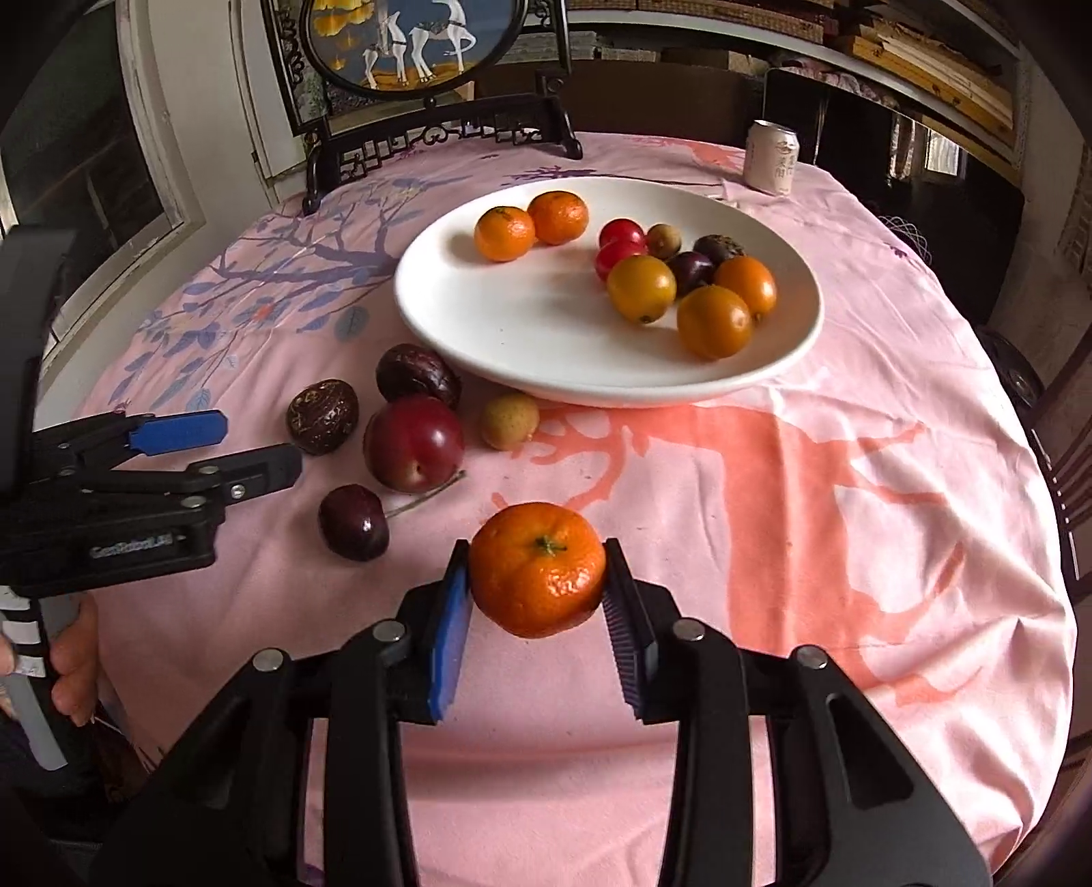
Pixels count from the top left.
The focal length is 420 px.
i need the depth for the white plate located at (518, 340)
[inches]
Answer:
8.4
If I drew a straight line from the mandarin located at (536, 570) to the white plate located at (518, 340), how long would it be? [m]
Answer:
0.142
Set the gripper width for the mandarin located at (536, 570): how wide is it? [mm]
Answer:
35
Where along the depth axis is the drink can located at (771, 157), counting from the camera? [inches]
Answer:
13.5
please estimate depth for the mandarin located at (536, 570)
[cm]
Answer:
10.1
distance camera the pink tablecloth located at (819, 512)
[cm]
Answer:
14.6
